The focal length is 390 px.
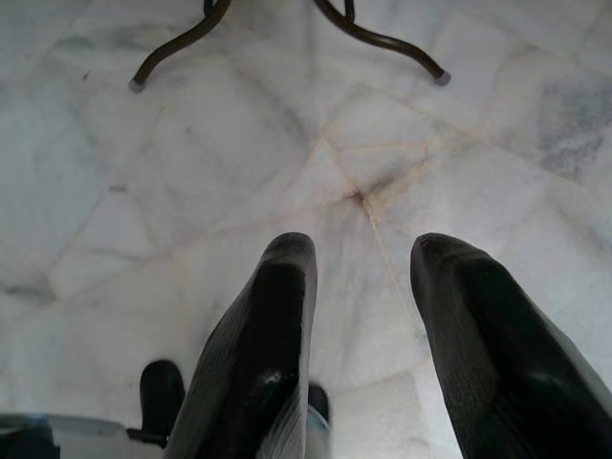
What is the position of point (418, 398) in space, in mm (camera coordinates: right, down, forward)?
(178, 276, 613)

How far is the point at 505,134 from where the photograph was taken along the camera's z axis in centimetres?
74.7

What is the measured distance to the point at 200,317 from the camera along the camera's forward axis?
668 mm

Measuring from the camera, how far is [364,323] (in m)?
0.647

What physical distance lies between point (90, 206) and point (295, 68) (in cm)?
50.1

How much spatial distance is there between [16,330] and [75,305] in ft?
0.356

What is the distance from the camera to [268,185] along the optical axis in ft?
2.392

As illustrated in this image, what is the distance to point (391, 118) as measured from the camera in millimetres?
759

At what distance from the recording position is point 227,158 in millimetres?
754

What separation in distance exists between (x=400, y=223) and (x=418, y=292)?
1.984 ft

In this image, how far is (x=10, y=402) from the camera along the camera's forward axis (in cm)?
64.9

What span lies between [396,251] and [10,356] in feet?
2.291

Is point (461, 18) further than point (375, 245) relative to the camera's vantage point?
Yes

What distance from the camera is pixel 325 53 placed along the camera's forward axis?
825 mm

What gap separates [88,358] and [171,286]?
18.3 centimetres

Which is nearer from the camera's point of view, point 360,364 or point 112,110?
point 360,364

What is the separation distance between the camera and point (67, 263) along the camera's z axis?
2.325ft

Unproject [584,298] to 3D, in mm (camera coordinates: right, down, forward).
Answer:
(471, 125, 651)

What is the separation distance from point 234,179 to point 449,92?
0.467m

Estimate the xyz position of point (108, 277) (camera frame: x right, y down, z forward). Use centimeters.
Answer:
(-35.9, 9.6, 69.6)

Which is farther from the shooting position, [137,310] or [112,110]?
[112,110]
